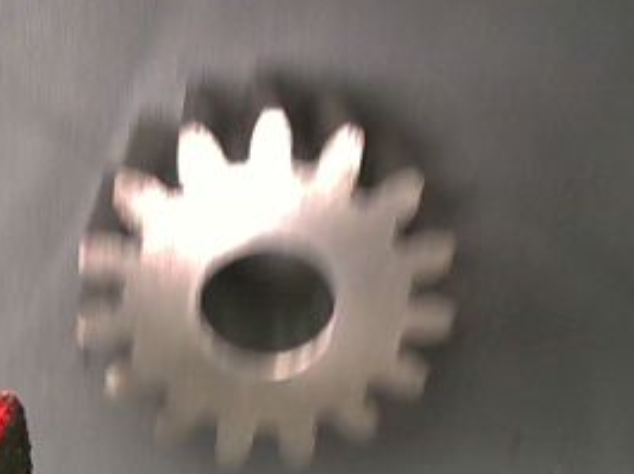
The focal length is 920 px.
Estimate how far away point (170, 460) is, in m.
0.137
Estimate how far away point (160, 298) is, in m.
0.102
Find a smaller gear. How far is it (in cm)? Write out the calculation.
Location: (268, 208)
Edge pixels: (266, 110), (266, 432)
Size in pixels = 432 - 110 = 322 px
Real size: about 3.8 cm
Depth = focal length * real size / size in pixels = 920 * 3.8 / 322 = 10.9 cm
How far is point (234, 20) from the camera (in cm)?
11.6
